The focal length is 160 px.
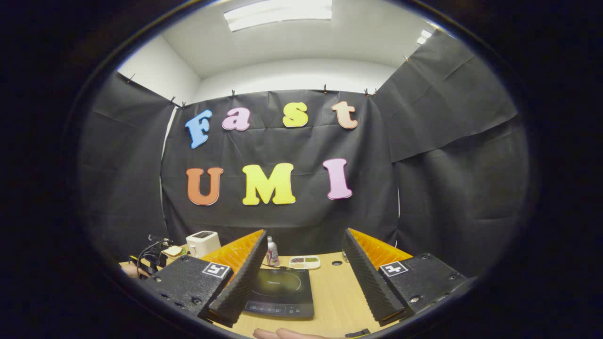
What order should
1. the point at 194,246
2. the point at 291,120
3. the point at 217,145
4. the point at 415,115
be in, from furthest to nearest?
the point at 291,120
the point at 217,145
the point at 415,115
the point at 194,246

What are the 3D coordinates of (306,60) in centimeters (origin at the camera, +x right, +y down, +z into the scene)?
(6.0, -201.3, 174.3)

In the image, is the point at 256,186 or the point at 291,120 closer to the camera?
the point at 256,186

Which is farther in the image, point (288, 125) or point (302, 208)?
point (288, 125)

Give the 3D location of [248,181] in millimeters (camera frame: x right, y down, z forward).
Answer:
(-381, 63, 1008)

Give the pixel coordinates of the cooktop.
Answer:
[281,289]

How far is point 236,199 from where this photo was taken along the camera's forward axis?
0.959m

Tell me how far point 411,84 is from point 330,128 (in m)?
0.776

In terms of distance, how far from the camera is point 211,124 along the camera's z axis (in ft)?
3.508

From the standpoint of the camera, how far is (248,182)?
1006 mm

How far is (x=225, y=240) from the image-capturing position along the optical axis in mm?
861

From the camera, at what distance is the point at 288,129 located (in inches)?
44.76

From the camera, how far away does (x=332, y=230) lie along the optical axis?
926 millimetres

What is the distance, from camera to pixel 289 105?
1.196 metres

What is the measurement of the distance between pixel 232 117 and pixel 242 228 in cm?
100.6

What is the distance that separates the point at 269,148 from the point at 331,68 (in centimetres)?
175.2

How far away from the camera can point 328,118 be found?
3.773ft

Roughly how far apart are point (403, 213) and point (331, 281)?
2.444 feet
